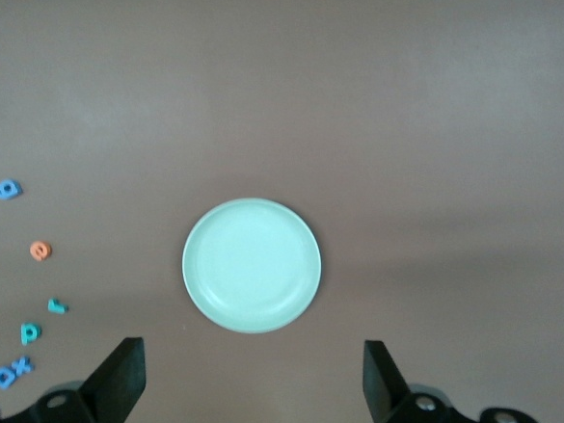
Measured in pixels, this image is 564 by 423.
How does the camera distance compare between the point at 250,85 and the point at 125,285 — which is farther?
the point at 125,285

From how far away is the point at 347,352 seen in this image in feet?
1.90

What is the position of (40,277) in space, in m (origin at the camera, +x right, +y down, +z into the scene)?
(-0.368, 0.100, 0.564)

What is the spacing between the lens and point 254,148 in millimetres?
531

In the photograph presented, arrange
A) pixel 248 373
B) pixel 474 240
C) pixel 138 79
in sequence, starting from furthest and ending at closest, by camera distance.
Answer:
pixel 248 373 > pixel 474 240 > pixel 138 79

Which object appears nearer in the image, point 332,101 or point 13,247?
point 332,101

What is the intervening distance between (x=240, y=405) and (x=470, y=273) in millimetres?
415

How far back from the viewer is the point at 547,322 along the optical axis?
56.8 cm

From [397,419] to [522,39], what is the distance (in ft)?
1.90

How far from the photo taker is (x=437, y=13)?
0.50 metres

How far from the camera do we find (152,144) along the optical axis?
0.53 m

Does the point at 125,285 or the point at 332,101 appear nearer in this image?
the point at 332,101

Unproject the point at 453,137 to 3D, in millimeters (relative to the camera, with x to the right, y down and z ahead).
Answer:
(243, -105, 526)

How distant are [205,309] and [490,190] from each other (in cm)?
45.0

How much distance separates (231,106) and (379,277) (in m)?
0.33

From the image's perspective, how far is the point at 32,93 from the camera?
1.704 feet

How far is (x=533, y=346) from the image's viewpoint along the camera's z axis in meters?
0.57

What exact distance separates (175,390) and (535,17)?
29.81 inches

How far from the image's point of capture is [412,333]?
0.57m

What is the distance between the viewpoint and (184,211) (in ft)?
1.79

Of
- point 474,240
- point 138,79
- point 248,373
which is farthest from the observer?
point 248,373

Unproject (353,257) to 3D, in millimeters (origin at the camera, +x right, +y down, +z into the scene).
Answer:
(106, 69, 555)

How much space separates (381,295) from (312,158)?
0.758 ft
